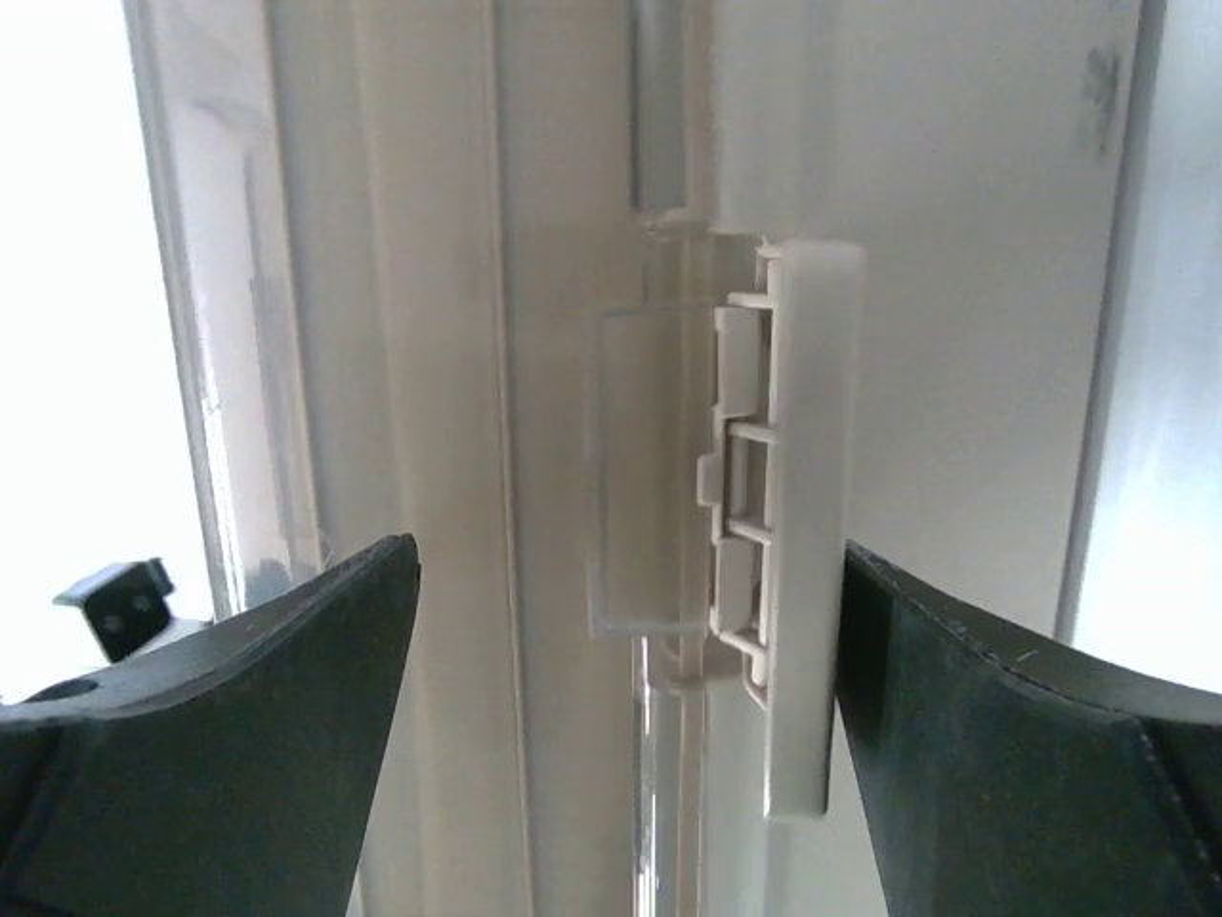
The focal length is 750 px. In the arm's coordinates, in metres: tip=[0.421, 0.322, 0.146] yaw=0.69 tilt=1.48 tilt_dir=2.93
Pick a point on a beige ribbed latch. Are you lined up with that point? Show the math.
Beige ribbed latch: pixel (783, 518)
Spot straight below the gripper: (1153, 535)
Offset right in the image ≈ 0.043 m, after correcting for the viewing angle (in raw pixels, the point is left of the landing spot)
Offset up in the image ≈ 0.008 m
Image right, in the arm's axes = (cos(yaw), sin(yaw)) = (cos(0.69), sin(0.69)) = (0.771, 0.637)
Image up, in the arm's axes = (-sin(yaw), cos(yaw)) = (-0.637, 0.771)
Move = offset right × image right + offset up × image up = 0.043 × (0.771, 0.637) + 0.008 × (-0.637, 0.771) = (0.028, 0.034) m
Target = tip + move = (0.421, 0.322) + (0.028, 0.034) = (0.449, 0.356) m
Length of the move = √(0.028² + 0.034²) = 0.044 m
Lined up (within 0.02 m)? 0.044 ≥ 0.02, so no
